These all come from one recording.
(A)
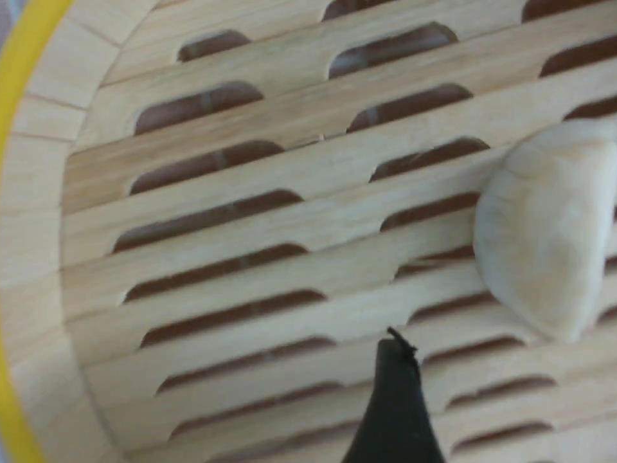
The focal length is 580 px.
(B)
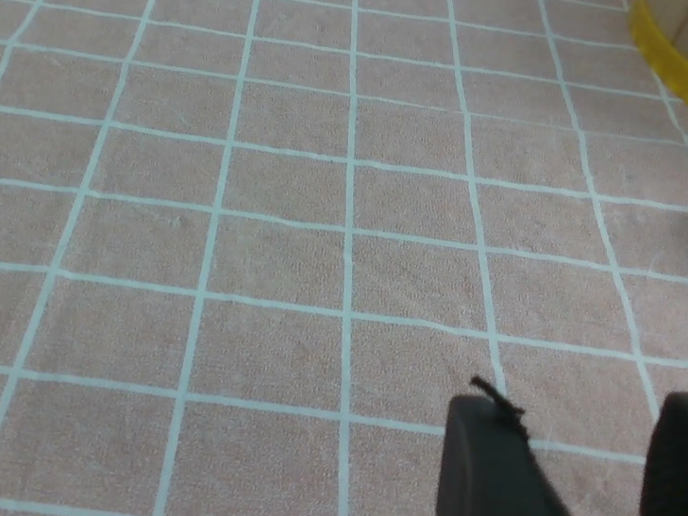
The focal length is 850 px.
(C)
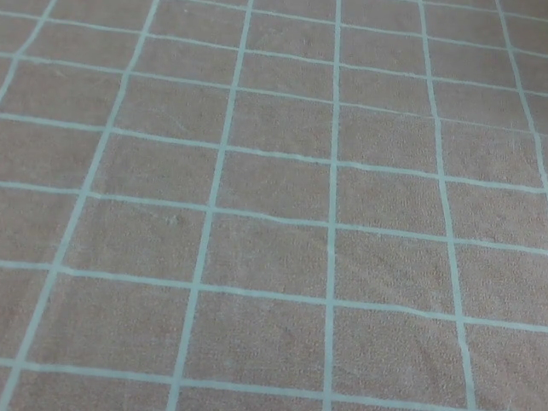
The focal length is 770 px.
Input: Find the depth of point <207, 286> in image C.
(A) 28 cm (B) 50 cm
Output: (A) 28 cm
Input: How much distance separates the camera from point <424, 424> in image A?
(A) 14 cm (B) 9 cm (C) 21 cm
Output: (B) 9 cm
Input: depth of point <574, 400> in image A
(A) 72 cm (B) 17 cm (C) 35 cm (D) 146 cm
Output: (B) 17 cm
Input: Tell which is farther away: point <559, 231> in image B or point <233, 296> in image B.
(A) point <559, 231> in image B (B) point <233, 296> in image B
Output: (A) point <559, 231> in image B
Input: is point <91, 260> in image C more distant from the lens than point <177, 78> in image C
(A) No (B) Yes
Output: (A) No
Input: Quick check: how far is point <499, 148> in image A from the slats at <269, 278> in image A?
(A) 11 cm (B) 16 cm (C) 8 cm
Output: (C) 8 cm
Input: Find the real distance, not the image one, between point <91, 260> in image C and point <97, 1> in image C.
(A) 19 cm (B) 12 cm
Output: (A) 19 cm
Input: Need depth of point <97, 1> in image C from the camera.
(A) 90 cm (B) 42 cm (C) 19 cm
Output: (B) 42 cm
